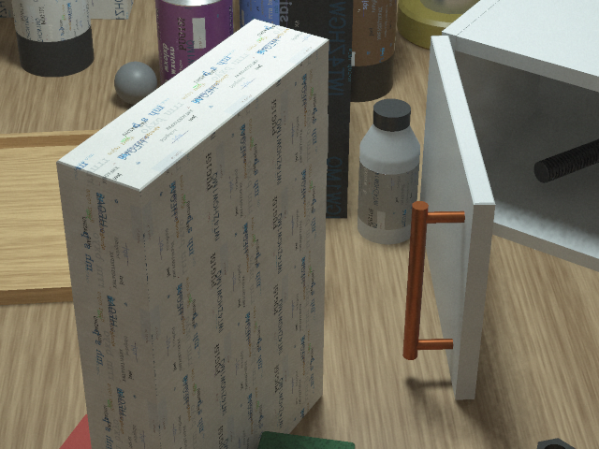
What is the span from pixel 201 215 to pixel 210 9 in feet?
1.83

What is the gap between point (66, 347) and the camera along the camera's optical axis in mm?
989

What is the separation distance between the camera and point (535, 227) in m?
1.10

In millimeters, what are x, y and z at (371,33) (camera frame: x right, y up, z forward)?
(68, 182, 1249)

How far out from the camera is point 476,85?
1102 millimetres

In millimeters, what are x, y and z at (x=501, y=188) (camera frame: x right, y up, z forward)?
(175, 31, 1144)

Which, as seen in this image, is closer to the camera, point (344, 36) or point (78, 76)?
point (344, 36)

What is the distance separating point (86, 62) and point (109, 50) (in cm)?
4.4

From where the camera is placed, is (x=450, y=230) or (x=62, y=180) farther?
(x=450, y=230)

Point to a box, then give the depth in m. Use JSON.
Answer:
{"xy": [205, 249], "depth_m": 0.727}

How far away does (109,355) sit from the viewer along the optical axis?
73.2cm

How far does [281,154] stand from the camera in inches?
30.43

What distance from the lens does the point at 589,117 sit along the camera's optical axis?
122.4cm

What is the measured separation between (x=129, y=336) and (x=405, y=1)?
77.2cm

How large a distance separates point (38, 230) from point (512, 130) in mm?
439

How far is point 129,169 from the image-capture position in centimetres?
66.4

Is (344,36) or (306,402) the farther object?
(344,36)

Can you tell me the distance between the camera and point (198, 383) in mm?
769

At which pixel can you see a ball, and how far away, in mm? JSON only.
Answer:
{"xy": [135, 81], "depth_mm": 1258}
